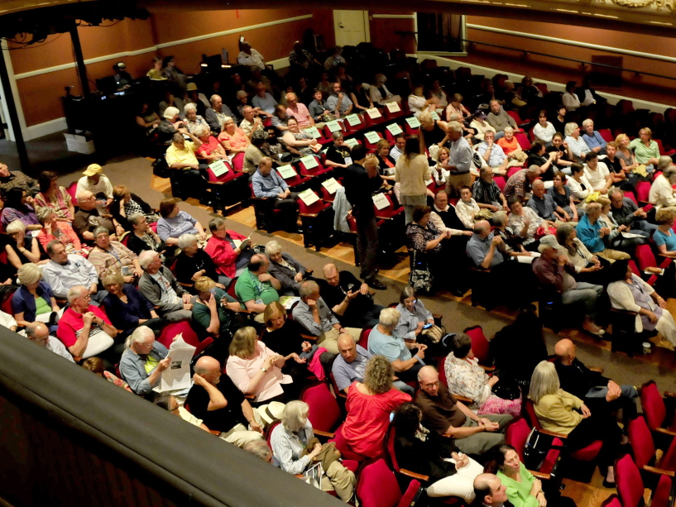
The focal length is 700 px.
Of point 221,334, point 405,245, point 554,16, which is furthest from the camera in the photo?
point 554,16

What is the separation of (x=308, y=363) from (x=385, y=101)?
25.0 ft

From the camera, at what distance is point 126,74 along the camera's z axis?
38.2 feet

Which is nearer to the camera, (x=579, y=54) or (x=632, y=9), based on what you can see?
(x=632, y=9)

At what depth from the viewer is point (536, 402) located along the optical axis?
4.58m

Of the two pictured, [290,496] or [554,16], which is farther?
[554,16]

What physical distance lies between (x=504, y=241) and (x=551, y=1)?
12.9 feet

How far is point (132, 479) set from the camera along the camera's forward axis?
811 millimetres

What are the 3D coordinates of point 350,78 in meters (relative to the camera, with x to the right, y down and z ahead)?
(0.22, -3.14, 12.46)

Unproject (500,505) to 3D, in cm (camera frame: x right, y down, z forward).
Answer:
(85, 132, 365)

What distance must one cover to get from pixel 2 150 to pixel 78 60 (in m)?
1.97

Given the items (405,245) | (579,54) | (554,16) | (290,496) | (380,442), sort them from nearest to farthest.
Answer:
(290,496)
(380,442)
(405,245)
(554,16)
(579,54)

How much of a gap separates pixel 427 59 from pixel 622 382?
31.5 ft

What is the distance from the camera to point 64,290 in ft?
18.1

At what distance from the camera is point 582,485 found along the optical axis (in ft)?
15.1

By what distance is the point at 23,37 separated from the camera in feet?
31.0

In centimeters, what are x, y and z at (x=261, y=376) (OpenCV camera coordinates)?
(-50, 81, 456)

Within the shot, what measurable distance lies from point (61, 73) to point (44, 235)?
6.46 metres

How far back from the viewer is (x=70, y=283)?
5.56 m

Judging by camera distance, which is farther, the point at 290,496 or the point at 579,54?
the point at 579,54

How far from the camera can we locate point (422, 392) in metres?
4.46

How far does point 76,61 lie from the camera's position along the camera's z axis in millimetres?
10764

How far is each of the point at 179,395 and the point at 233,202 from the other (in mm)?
4276
